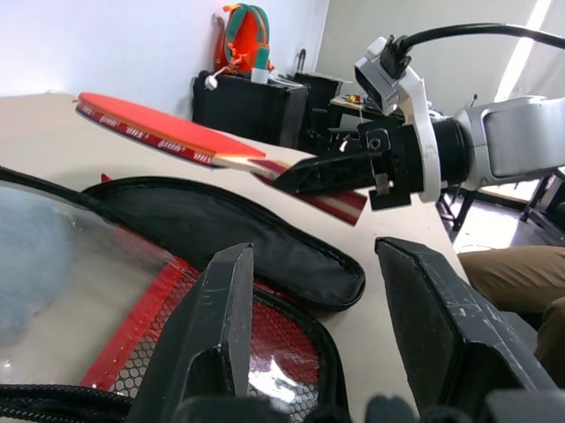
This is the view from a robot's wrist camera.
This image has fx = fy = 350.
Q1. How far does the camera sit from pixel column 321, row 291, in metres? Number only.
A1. 0.267

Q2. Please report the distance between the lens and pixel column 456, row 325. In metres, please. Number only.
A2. 0.062

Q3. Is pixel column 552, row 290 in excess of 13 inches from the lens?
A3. Yep.

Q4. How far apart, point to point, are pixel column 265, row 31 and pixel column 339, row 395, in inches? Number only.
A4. 51.9

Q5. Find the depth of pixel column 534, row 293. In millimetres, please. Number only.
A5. 820

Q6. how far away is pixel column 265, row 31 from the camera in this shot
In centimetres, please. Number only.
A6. 125.3

